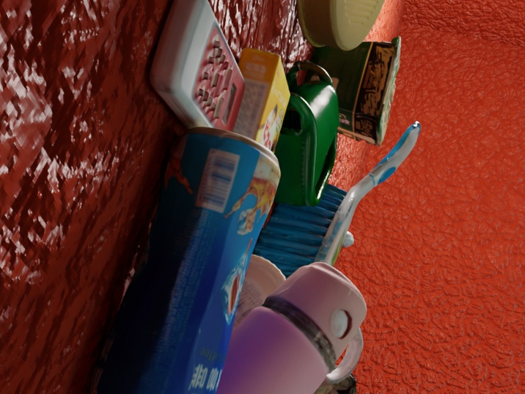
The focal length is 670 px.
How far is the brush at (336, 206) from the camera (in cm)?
72.8
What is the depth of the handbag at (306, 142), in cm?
64.9
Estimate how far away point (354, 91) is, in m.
0.785
